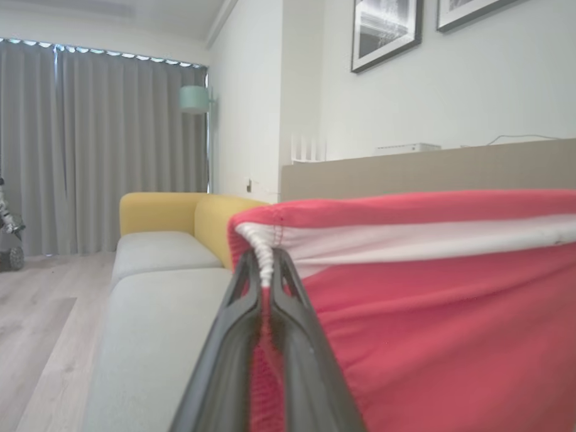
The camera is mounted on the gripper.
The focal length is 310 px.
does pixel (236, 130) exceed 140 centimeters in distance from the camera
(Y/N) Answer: Y
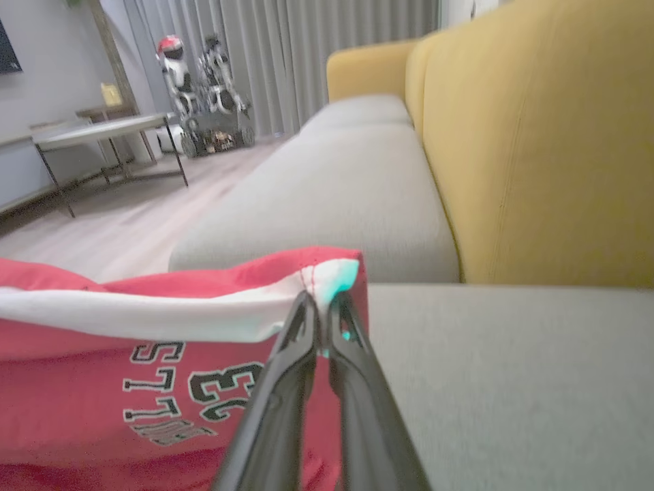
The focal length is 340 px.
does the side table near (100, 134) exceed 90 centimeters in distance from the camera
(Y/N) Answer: Y
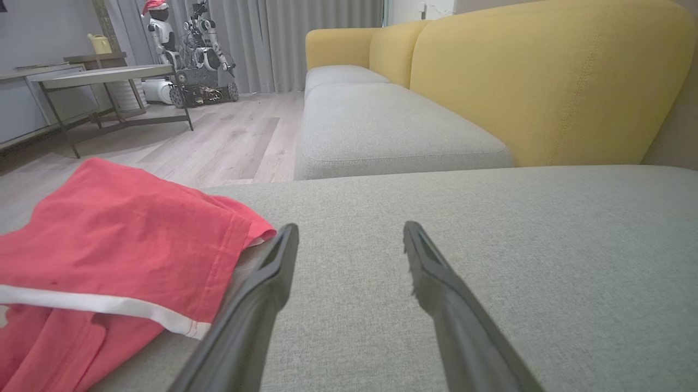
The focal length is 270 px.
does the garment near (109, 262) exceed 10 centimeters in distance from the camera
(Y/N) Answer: Y
